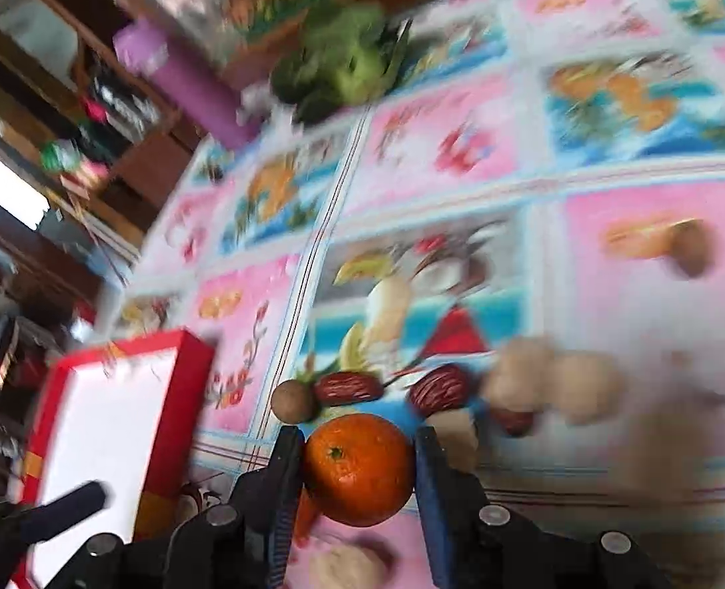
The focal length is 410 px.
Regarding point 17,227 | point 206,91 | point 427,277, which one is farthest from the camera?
point 17,227

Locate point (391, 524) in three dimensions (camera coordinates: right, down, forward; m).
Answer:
(0.012, 0.093, 0.148)

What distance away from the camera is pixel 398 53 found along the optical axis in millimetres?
357

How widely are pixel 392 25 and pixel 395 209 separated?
9.12 inches

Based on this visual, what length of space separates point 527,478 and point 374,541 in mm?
68

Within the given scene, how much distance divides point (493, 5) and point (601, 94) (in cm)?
22.3

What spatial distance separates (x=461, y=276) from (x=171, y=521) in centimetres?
22.6

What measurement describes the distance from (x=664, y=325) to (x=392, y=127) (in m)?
0.253

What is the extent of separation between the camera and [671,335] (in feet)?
0.415

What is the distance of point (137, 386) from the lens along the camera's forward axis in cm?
30.7

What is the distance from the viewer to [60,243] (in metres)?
3.117

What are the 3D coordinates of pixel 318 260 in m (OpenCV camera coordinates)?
(-0.029, -0.022, 0.268)

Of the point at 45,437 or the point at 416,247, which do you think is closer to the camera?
the point at 416,247

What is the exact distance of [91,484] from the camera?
0.177m

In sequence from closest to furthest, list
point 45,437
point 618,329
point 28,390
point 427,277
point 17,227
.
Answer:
point 618,329, point 427,277, point 45,437, point 17,227, point 28,390

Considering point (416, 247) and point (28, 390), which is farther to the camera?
point (28, 390)

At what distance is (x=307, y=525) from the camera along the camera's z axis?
0.167m

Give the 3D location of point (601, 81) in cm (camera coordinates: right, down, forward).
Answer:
(16.2, -15.0, 21.9)

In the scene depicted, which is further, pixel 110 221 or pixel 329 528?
pixel 110 221

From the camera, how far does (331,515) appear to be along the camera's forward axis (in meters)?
0.103

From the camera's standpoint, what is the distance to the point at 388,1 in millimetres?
957

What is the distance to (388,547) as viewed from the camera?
0.468 feet

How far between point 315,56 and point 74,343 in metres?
3.740
